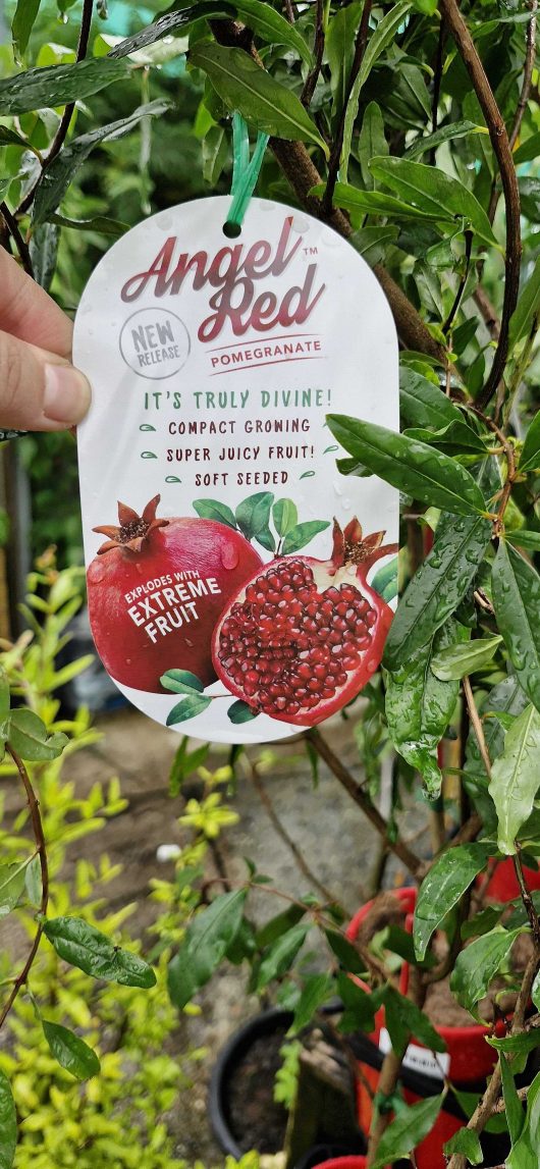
Exceeds 1.3 inches in width: the white plastic plant tag seen at (237, 469)? (yes/no)
Yes.

What's the distance between the white plastic plant tag seen at (237, 469) and the green plastic tie seen at (244, 172) in inches? No need to be exact. Number only.
3

Okay, the green leaf seen at (410, 466) versus the green plastic tie: which one's closer to the camera?
green leaf

